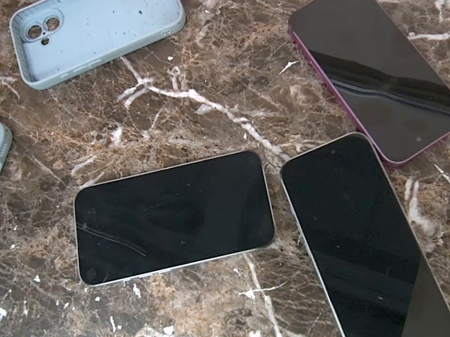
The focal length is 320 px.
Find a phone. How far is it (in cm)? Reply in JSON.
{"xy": [402, 105], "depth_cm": 23.5}
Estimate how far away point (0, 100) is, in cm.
28.0
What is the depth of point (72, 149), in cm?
26.3
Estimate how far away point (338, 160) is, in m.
0.230
